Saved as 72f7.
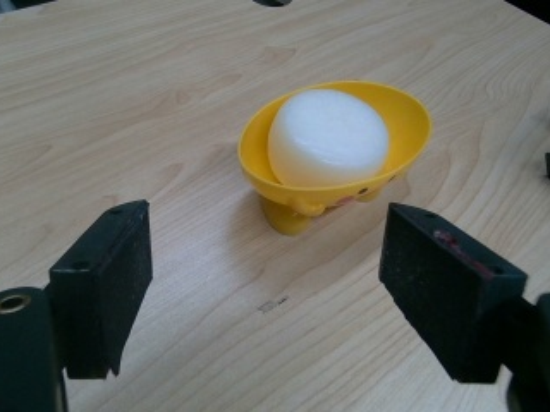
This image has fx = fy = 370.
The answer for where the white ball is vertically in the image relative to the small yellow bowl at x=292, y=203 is up.
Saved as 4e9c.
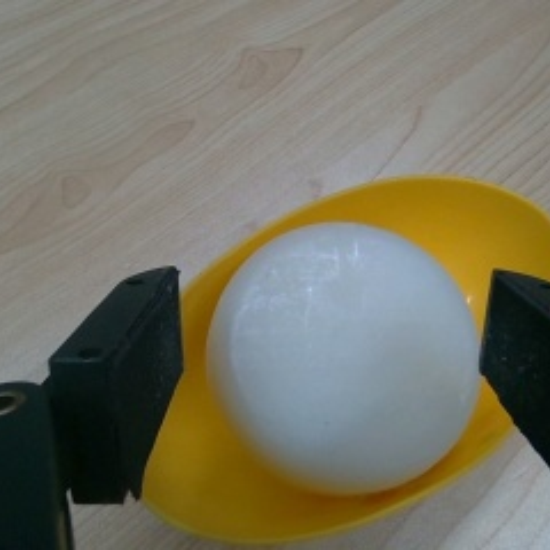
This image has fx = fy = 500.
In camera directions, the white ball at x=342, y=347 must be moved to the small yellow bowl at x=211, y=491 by 1.2 inches left, 1.3 inches down and 0.2 inches forward.
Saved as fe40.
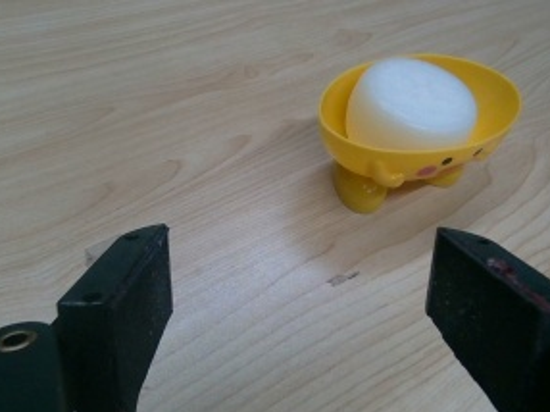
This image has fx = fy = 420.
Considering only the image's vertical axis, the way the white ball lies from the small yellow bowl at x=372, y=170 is up.
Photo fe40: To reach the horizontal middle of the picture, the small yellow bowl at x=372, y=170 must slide left.
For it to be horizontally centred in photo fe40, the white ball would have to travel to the left.
